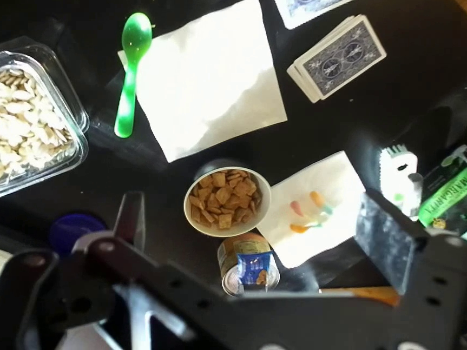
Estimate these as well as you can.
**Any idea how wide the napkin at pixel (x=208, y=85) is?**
approx. 16.7 cm

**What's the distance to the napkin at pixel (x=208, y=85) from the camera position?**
approx. 48.2 cm

